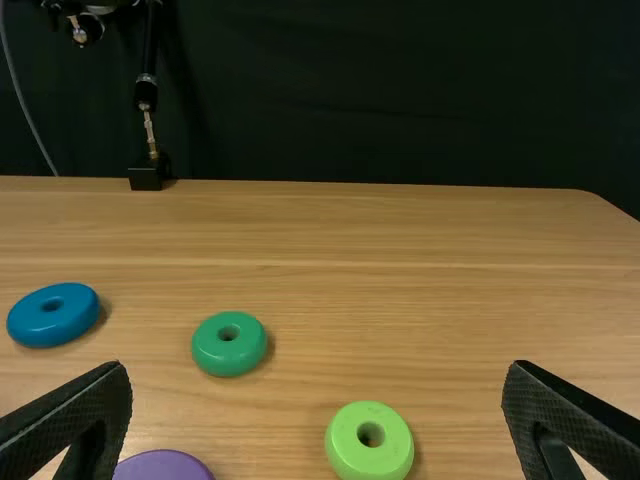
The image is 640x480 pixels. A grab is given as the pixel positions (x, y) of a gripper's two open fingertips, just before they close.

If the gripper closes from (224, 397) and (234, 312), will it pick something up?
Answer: Yes

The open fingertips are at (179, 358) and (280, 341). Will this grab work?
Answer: Yes

